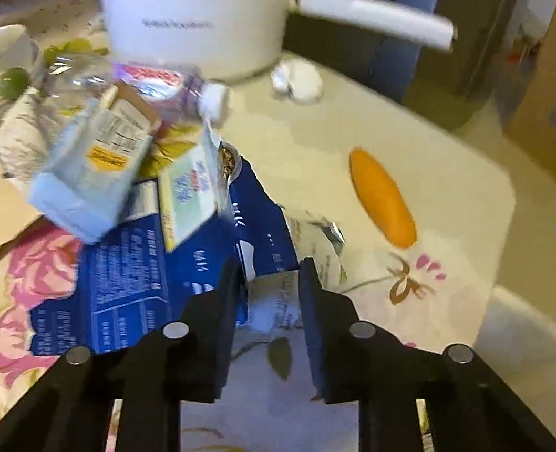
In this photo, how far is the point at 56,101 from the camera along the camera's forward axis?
248mm

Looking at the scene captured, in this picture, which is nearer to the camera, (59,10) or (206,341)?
(206,341)

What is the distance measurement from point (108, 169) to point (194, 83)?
106 millimetres

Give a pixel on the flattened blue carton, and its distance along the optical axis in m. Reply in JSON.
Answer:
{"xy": [150, 279], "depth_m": 0.156}

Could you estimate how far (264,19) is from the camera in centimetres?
27.0

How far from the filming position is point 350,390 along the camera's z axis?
68 millimetres

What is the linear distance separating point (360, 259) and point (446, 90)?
1.774 feet

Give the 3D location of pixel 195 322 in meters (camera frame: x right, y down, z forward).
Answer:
(-0.023, 0.028, 0.087)

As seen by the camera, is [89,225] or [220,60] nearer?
[89,225]

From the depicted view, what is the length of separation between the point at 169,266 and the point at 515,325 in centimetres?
32.0

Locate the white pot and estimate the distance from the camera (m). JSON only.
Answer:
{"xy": [197, 0], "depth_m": 0.221}

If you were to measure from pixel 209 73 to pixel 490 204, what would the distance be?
0.970ft

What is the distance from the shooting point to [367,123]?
29.7cm

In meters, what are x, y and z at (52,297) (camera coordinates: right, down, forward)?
(-0.131, 0.046, 0.153)

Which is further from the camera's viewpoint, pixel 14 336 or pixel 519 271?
pixel 519 271

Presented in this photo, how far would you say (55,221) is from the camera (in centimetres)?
14.4

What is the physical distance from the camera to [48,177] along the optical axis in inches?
5.26

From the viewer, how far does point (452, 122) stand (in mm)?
766

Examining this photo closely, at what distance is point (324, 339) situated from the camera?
82mm
